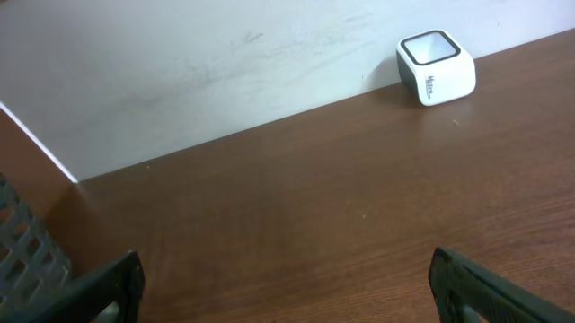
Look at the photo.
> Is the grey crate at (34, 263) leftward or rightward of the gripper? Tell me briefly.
Left, I think.
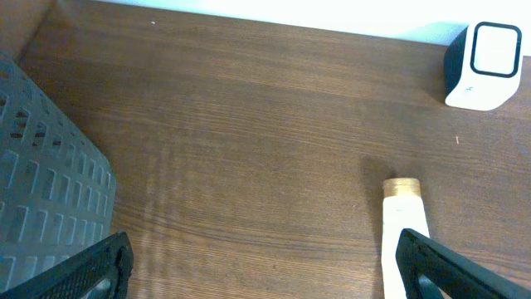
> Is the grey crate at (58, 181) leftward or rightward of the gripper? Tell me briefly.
Left, I think.
